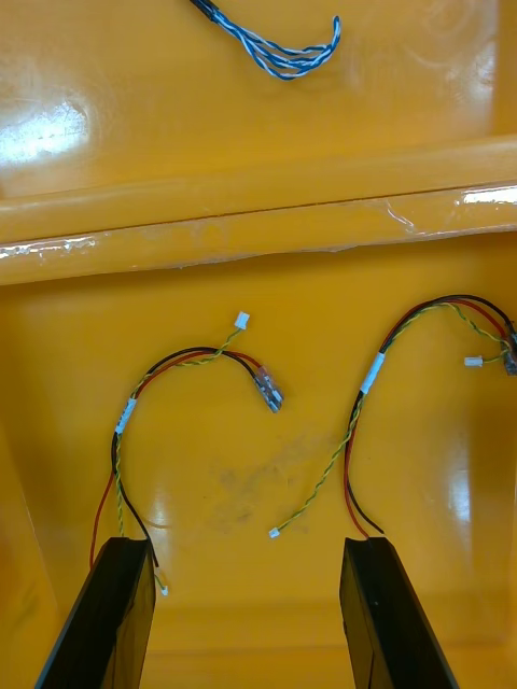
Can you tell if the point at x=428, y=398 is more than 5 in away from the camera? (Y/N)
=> Y
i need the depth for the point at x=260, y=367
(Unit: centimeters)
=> 23.3 cm
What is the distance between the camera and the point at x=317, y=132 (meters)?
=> 0.201 m
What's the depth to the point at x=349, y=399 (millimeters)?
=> 237 mm
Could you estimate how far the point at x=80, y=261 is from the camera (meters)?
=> 0.159 m
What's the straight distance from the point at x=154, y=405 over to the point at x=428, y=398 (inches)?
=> 6.1 in
